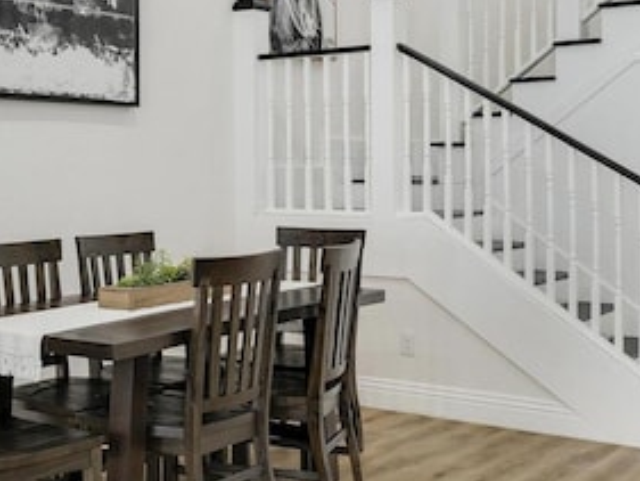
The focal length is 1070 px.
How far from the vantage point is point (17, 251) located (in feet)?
12.9

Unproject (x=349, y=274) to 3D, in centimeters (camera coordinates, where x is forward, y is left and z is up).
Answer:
(384, -10, -12)

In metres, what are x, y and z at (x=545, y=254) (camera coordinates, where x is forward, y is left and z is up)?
(5.97, -1.21, -0.07)

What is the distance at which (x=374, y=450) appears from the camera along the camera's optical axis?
15.8 ft

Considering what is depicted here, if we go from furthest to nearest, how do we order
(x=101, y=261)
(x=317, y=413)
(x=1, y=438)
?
(x=101, y=261)
(x=317, y=413)
(x=1, y=438)

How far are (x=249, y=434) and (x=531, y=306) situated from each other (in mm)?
2106

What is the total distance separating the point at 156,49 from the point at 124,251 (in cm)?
146

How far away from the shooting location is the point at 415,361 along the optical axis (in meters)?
5.55

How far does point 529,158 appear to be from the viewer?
523 centimetres

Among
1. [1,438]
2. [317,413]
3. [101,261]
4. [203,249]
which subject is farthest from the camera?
[203,249]

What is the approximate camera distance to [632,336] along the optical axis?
5.88 m

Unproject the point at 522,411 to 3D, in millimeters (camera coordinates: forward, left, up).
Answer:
(5239, -948, -801)

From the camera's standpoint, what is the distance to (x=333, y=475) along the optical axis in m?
4.17

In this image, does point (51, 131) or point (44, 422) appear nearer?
point (44, 422)

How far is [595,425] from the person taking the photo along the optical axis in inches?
199

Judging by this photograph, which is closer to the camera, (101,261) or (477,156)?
(101,261)

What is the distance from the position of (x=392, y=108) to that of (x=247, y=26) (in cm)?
107

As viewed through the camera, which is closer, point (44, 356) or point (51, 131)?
point (44, 356)

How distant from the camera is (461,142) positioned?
6560 mm

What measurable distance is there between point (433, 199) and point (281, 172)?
0.88 m

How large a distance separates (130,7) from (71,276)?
4.48ft

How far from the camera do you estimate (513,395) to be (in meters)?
5.28

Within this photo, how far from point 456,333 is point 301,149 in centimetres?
152
